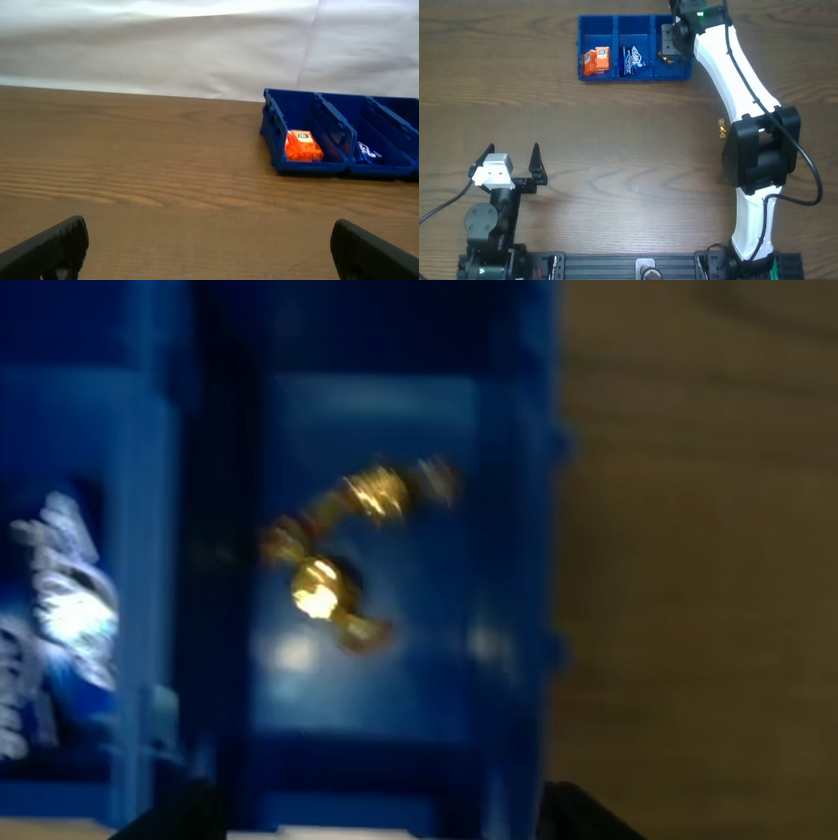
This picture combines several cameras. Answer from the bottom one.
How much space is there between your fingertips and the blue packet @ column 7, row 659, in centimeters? 15.4 cm
